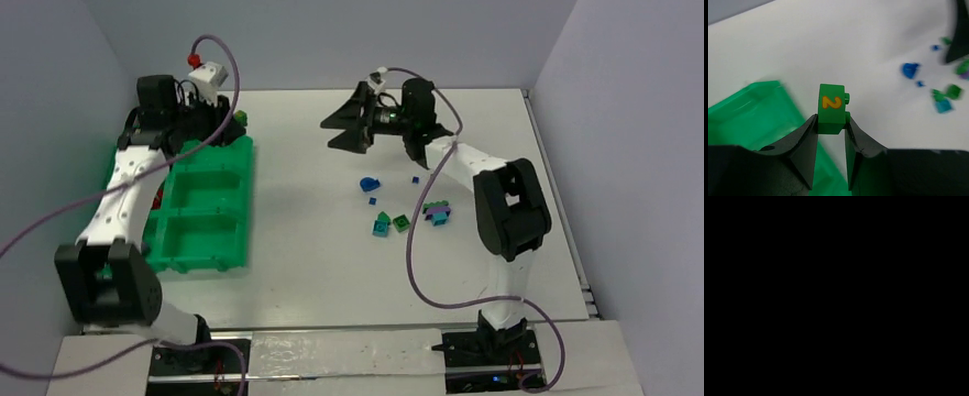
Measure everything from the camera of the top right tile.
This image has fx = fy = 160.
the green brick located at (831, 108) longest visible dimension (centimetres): 4.2
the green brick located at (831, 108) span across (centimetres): 2.0
